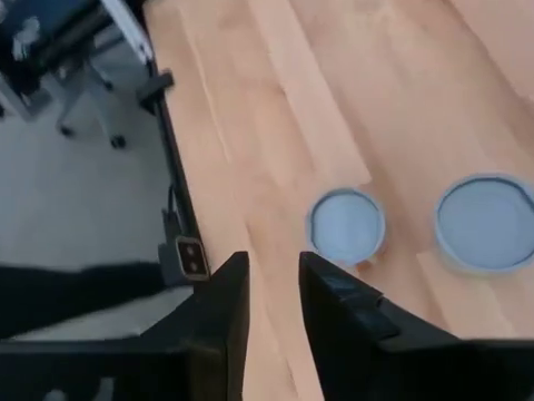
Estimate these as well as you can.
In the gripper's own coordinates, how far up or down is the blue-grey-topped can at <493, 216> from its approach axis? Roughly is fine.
3 cm down

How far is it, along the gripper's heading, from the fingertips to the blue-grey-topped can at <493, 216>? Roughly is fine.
12 cm

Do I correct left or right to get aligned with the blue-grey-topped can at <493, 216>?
right

